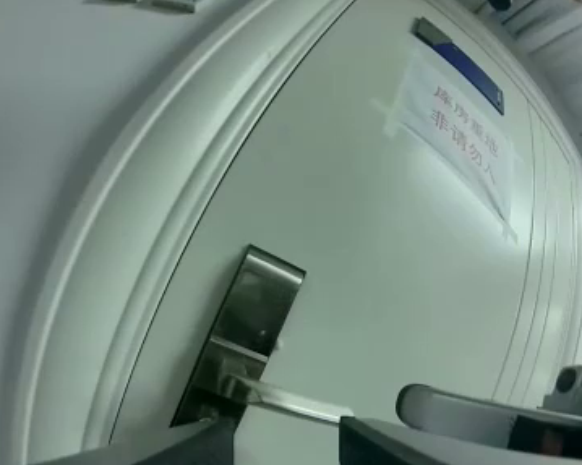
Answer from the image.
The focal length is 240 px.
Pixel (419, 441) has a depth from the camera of 5.4 cm.
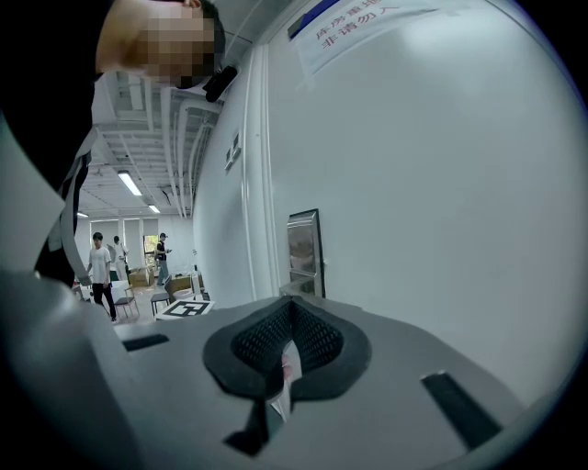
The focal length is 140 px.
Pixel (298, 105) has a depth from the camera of 23.0 cm.
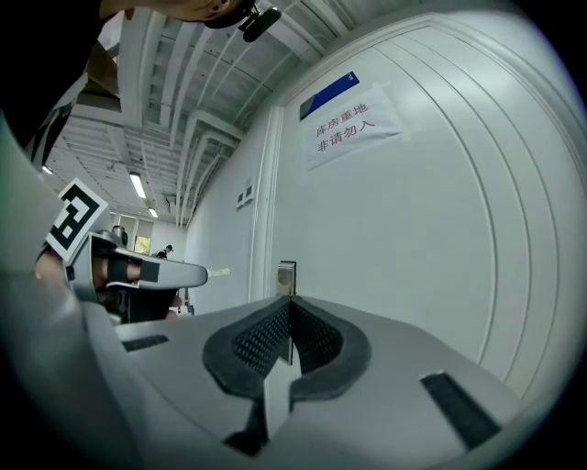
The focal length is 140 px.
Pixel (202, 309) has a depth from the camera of 122.5 cm.
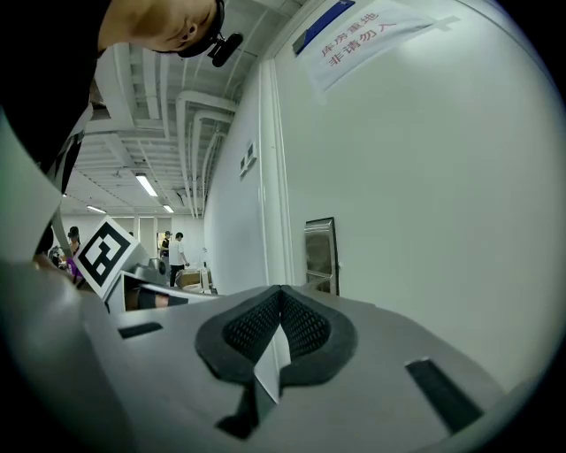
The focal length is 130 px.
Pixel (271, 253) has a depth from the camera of 36.6 cm.
